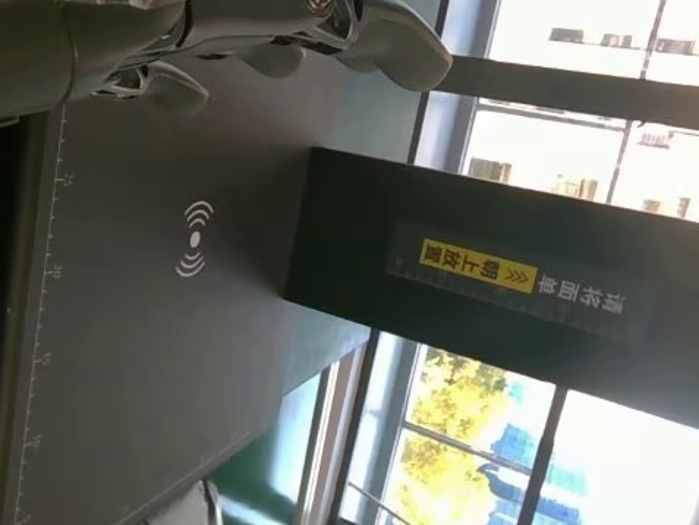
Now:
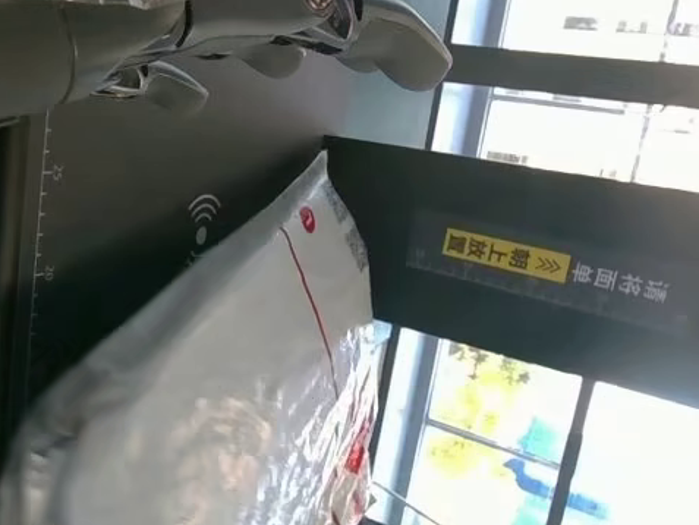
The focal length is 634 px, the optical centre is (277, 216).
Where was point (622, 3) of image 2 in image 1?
[607, 17]
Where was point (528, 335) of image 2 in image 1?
[497, 342]
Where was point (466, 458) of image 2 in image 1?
[441, 462]
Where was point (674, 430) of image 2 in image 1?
[644, 438]
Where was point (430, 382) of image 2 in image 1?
[407, 386]
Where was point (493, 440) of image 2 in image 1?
[467, 445]
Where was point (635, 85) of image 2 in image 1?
[615, 101]
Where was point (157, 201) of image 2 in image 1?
[156, 207]
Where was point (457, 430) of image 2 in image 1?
[433, 434]
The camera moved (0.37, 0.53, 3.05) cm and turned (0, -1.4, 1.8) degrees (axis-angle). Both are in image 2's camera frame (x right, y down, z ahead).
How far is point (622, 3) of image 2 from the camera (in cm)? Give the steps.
Same point in image 1: (607, 17)
Lens distortion: small
Corrected for the turn = (607, 17) rotated by (0, 1.4, -1.8) degrees = (620, 4)
Disparity in x = 620 - 622 = -2 px, too small to triangulate
Estimated depth ~ 324.8 cm
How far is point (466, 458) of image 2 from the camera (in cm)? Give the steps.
Same point in image 1: (441, 462)
Lens distortion: small
Corrected for the turn = (441, 462) rotated by (0, 1.4, -1.8) degrees = (465, 458)
Disparity in x = 465 - 466 = -1 px, too small to triangulate
Estimated depth ~ 348.0 cm
